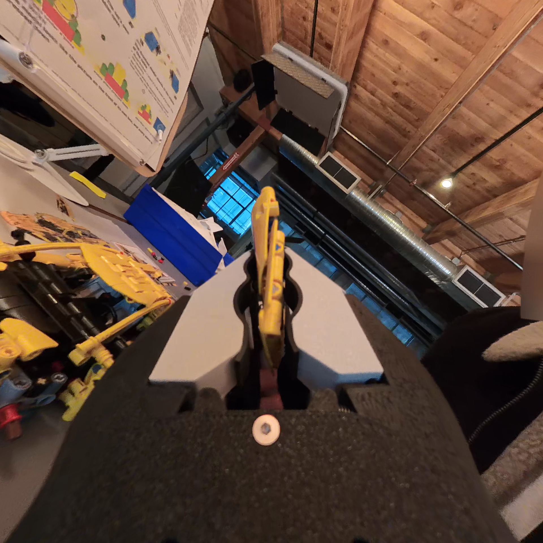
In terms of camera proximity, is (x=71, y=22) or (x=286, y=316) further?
(x=71, y=22)

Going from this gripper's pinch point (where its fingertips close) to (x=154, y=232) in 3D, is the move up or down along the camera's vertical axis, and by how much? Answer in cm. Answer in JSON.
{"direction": "up", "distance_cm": 8.4}

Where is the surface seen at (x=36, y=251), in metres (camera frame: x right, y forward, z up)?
(-0.174, 0.169, 0.015)

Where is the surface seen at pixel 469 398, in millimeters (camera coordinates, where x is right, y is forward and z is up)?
(234, 269, -150)

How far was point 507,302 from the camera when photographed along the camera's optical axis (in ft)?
10.385

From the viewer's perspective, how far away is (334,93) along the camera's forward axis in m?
0.670

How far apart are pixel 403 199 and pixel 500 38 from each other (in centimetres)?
241.1

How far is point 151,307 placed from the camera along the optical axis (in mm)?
176

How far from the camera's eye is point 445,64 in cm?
213.7

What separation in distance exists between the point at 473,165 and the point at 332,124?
2.954 metres

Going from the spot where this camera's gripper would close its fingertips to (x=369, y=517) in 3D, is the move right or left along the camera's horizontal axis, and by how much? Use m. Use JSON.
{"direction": "right", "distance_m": 0.017}

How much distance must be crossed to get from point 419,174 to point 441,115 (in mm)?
1186

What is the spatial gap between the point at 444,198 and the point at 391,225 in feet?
2.516

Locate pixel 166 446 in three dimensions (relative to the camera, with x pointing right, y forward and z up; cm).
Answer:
(-2.2, 4.7, -3.6)

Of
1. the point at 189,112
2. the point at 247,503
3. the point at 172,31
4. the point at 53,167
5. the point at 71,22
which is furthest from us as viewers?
the point at 189,112

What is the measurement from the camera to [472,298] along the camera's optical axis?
3.199 m

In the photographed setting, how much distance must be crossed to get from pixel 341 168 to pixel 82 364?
12.655 ft

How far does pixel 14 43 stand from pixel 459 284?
4.165m

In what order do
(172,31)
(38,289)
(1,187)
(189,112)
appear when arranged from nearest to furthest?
(38,289) < (1,187) < (172,31) < (189,112)

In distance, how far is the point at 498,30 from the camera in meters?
1.537

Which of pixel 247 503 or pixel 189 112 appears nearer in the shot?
pixel 247 503

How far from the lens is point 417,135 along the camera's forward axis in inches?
97.74

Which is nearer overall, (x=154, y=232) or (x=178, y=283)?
(x=178, y=283)

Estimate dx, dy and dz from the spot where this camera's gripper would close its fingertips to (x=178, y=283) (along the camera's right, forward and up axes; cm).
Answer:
(-19.5, 32.4, -4.0)

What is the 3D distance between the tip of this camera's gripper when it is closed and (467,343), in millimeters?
343

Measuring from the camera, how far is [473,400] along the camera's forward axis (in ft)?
0.869

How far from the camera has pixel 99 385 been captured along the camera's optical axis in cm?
6.3
